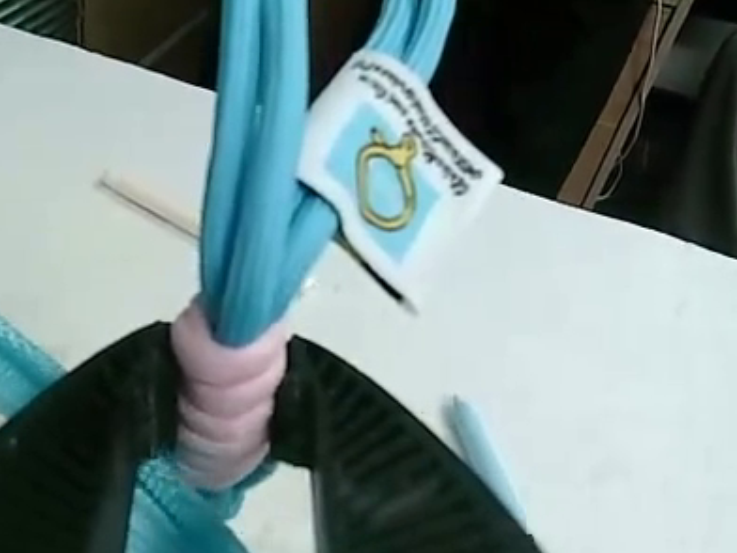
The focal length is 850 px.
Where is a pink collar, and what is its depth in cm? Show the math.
Position in the image: (226, 422)
Edges: (179, 389), (273, 407)
Span in pixels = √((273 − 179)² + (407 − 389)²) = 96 px
Actual span ≈ 1.5 cm
Distance = focal length × actual span ÷ span in pixels = 850 × 1.5 ÷ 96 = 13.3 cm
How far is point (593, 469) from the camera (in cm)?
33.3
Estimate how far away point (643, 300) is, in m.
0.403
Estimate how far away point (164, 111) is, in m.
0.461
